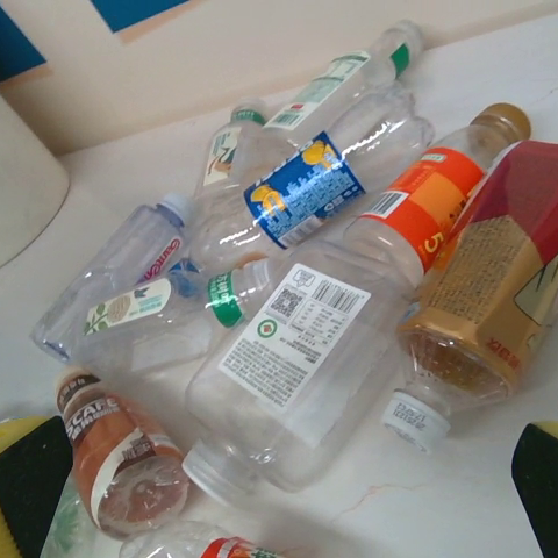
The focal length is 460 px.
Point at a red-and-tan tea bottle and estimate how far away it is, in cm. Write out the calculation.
Pixel: (508, 266)
Edge pixels: (436, 260), (550, 325)
Span in pixels = sqrt((550 - 436)^2 + (325 - 260)^2) = 131 px
Real span ≈ 6.4 cm
Distance from the camera = focal length * real span / span in pixels = 460 * 6.4 / 131 = 22.5 cm
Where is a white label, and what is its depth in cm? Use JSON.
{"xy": [299, 355], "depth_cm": 25.9}
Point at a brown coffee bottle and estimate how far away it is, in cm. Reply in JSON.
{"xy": [107, 458], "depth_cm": 25.3}
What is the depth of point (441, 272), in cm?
23.8
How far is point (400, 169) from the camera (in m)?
0.330
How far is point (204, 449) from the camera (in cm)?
25.4
